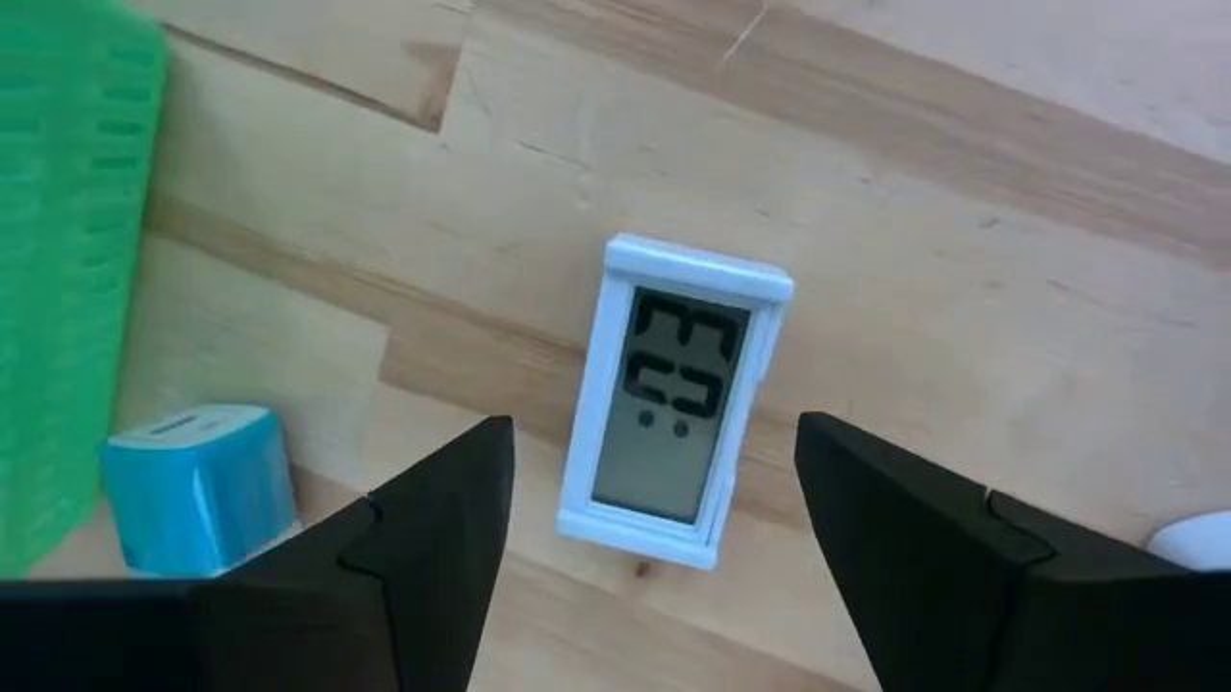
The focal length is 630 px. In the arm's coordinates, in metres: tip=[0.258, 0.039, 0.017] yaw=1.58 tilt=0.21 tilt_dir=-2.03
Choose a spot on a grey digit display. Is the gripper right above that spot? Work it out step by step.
Grey digit display: at (681, 348)
Spot straight below the gripper: (680, 416)
Offset right in the picture ≈ 0.000 m
Offset up in the picture ≈ 0.013 m
Picture right, in the arm's axes = (cos(yaw), sin(yaw)) = (cos(1.58), sin(1.58)) = (-0.009, 1.000)
Picture up, in the arm's axes = (-sin(yaw), cos(yaw)) = (-1.000, -0.009)
Move = offset right × picture right + offset up × picture up = 0.000 × (-0.009, 1.000) + 0.013 × (-1.000, -0.009) = (-0.013, 0.000) m
Goal = tip + move = (0.258, 0.039) + (-0.013, 0.000) = (0.245, 0.039) m
Length of the move = √((-0.013)² + 0.000²) = 0.013 m
Lined up (within 0.02 m)? 0.013 < 0.02, so yes
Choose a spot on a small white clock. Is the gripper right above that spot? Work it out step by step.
Small white clock: at (695, 304)
Spot straight below the gripper: (680, 416)
Offset right in the picture ≈ 0.002 m
Offset up in the picture ≈ 0.022 m
Picture right, in the arm's axes = (cos(yaw), sin(yaw)) = (cos(1.58), sin(1.58)) = (-0.009, 1.000)
Picture up, in the arm's axes = (-sin(yaw), cos(yaw)) = (-1.000, -0.009)
Move = offset right × picture right + offset up × picture up = 0.002 × (-0.009, 1.000) + 0.022 × (-1.000, -0.009) = (-0.022, 0.002) m
Goal = tip + move = (0.258, 0.039) + (-0.022, 0.002) = (0.236, 0.041) m
Length of the move = √((-0.022)² + 0.002²) = 0.022 m
Lined up (within 0.02 m)? 0.022 ≥ 0.02, so no
